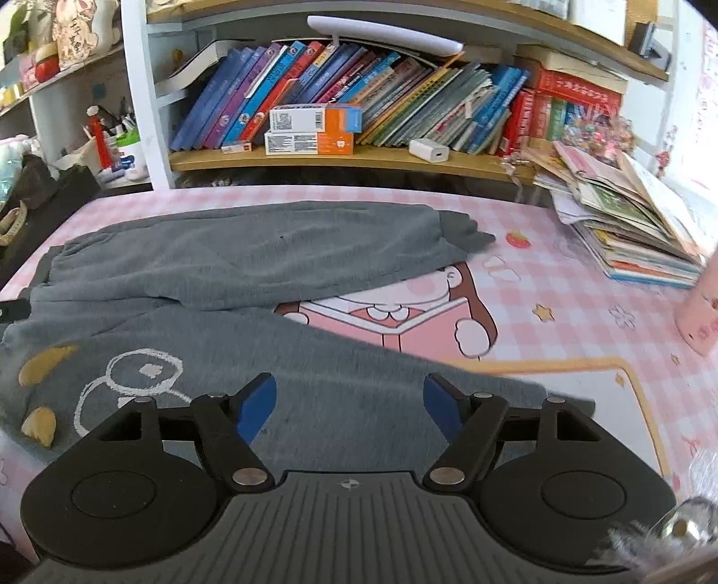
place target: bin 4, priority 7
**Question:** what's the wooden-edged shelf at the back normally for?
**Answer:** It's for storing and displaying things like reading material.

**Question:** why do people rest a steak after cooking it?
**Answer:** Resting lets the juices settle back into the meat so fewer run out when it's cut.

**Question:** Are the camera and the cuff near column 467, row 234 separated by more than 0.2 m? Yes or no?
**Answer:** yes

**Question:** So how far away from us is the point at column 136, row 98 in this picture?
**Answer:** around 0.410 m

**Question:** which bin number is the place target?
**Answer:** The place target is bin 4.

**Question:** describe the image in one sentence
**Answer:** A grey garment is spread on a pink checked table cover in front of a full shelf, with a black two-fingered gripper in the foreground.

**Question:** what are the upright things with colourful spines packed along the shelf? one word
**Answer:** Books

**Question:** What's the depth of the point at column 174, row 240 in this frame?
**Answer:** around 0.385 m

